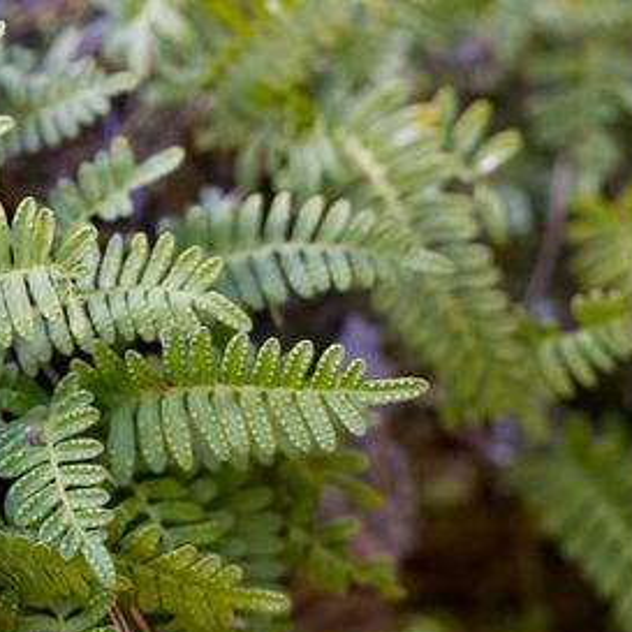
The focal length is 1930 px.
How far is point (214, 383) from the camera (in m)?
0.456
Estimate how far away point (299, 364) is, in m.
0.446
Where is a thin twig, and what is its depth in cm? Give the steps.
Location: (552, 232)
Endpoints: (533, 306), (566, 158)
Span in the image = √((566 − 533)² + (306 − 158)²) = 152 px
Physical span ≈ 5.1 cm
Depth = focal length × physical span ÷ span in the image = 1930 × 5.1 ÷ 152 = 64.8 cm
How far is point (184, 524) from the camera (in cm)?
49.0
